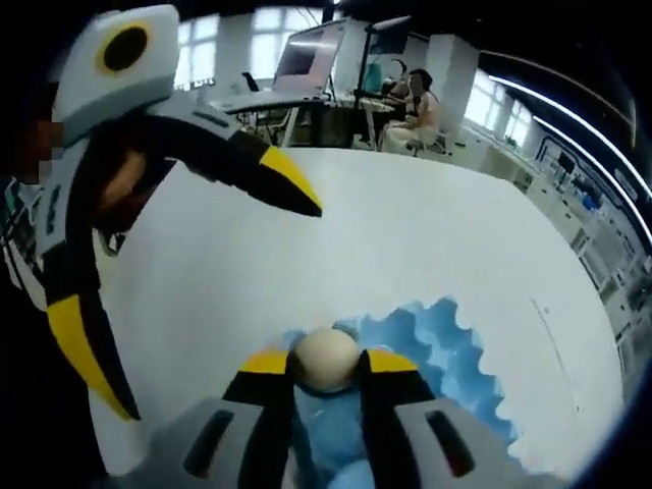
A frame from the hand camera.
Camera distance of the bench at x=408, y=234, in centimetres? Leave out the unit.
26.4

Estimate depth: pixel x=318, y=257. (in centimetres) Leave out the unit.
21.8

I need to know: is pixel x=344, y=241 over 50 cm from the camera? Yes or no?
No.

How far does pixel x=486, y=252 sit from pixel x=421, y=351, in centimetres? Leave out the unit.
23.9

